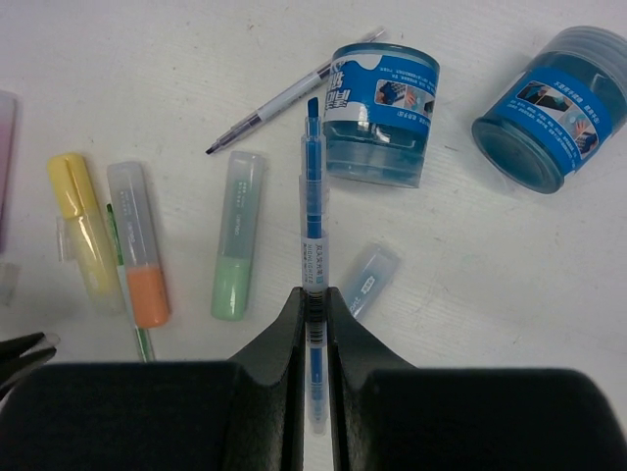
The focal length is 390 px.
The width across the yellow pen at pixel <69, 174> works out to 0.025 m.
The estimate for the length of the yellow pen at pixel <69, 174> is 0.116 m.
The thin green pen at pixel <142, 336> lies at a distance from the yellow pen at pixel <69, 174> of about 0.127 m.
